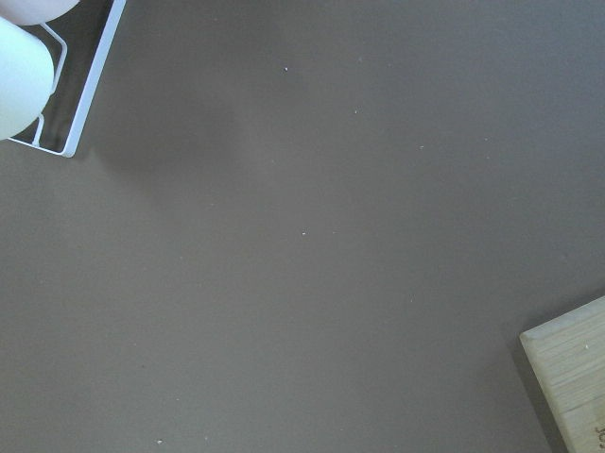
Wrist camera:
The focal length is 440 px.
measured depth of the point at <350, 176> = 34.5 cm
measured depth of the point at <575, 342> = 33.1 cm
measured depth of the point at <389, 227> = 34.5 cm
